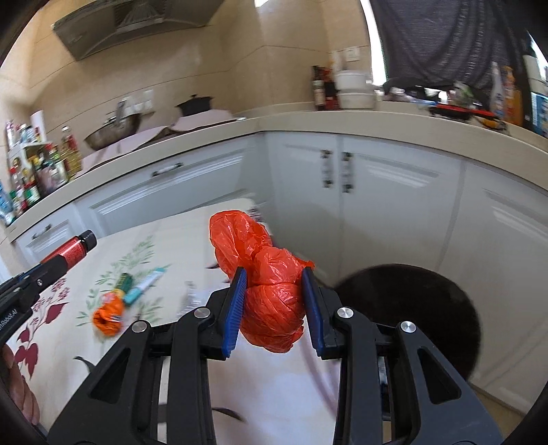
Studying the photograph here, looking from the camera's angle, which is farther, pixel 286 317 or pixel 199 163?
pixel 199 163

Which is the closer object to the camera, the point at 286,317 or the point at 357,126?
the point at 286,317

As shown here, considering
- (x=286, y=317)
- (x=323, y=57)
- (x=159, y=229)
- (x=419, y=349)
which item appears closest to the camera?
(x=419, y=349)

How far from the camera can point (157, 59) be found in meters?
0.826

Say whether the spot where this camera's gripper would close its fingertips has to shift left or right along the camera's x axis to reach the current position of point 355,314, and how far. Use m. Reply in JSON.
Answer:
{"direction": "right", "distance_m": 0.031}

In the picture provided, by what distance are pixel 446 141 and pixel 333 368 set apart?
401mm

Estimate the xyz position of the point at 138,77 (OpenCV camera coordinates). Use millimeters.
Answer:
(-792, -832, 815)

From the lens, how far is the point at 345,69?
0.875m

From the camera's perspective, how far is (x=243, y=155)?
816mm

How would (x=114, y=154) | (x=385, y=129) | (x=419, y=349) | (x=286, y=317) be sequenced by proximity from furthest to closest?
(x=114, y=154), (x=385, y=129), (x=286, y=317), (x=419, y=349)

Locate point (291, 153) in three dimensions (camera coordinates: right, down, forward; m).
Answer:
(0.059, -0.242, 0.727)

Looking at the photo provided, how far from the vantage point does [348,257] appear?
0.692 metres

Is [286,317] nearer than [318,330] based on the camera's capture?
No

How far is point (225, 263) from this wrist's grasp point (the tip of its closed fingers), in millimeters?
33

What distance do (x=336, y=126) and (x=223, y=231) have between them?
18.98 inches

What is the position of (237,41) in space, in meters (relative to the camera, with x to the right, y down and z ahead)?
(-0.211, -1.001, 0.846)

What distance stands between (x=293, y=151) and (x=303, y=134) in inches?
3.65

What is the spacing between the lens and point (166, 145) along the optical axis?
0.622 meters

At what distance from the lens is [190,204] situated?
0.764 m

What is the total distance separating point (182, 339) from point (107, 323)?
0.760 feet

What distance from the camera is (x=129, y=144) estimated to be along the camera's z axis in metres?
0.612

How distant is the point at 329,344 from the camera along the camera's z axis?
6.2 cm

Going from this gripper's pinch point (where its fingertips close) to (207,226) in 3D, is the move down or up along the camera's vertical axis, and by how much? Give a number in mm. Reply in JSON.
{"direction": "up", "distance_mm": 26}

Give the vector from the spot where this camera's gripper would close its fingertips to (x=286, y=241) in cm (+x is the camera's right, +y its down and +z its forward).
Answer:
(5.6, 6.8, 92.5)

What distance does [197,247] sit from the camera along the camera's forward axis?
34.1 cm

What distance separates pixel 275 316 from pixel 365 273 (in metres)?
0.286

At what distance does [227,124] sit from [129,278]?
63.7cm
